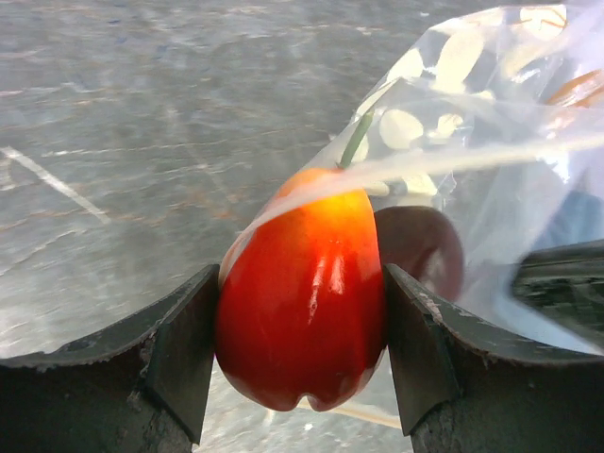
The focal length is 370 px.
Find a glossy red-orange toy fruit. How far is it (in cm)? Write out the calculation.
Pixel: (300, 318)
Edge pixels: (297, 209), (301, 398)
Span in the image = sqrt((301 - 297)**2 + (398 - 209)**2) = 189 px
Actual span ~ 5.7 cm
Depth = focal length * actual span / span in the image = 370 * 5.7 / 189 = 11.2 cm
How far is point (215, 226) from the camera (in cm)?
27.4
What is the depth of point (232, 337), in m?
0.11
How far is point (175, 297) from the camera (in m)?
0.11
